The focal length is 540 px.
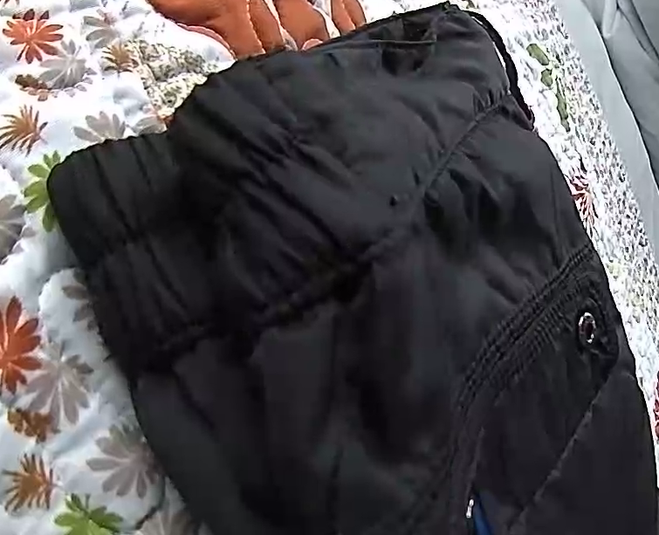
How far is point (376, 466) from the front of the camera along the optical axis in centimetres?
7.7

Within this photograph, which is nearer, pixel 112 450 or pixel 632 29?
pixel 112 450

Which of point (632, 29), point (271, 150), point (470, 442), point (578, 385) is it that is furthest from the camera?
point (632, 29)

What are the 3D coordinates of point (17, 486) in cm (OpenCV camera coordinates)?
(-5.7, 3.5, 7.8)

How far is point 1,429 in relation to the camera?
0.08 metres

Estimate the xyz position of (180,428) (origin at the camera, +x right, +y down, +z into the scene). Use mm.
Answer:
(-25, 25, 82)

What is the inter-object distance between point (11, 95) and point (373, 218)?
78mm

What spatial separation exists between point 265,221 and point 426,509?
53mm

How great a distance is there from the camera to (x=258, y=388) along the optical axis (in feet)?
0.24

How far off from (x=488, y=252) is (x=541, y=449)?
0.181ft

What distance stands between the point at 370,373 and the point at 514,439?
0.06 meters

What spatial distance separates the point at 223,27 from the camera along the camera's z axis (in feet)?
0.47

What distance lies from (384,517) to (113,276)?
2.34 inches

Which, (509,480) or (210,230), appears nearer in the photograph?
(210,230)

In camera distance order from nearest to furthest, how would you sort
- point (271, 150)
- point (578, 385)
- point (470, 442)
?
point (271, 150)
point (470, 442)
point (578, 385)

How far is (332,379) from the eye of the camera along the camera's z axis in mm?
76

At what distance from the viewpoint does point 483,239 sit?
135 mm

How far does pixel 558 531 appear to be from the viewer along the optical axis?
132mm

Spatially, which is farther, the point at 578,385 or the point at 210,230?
the point at 578,385

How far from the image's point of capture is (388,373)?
0.258 ft

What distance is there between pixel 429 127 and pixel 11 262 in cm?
9.3

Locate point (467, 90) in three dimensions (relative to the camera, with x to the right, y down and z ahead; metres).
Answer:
(0.039, -0.054, 0.151)

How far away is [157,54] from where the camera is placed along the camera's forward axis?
0.12 m
